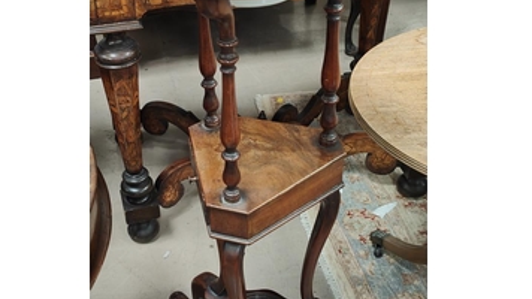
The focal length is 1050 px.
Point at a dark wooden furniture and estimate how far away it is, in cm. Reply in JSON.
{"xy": [263, 172], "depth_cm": 136.4}
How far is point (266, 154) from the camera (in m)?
1.400
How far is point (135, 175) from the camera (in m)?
1.950
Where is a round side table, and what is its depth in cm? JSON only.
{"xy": [395, 115], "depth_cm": 149.5}
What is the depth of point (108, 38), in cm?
179.8
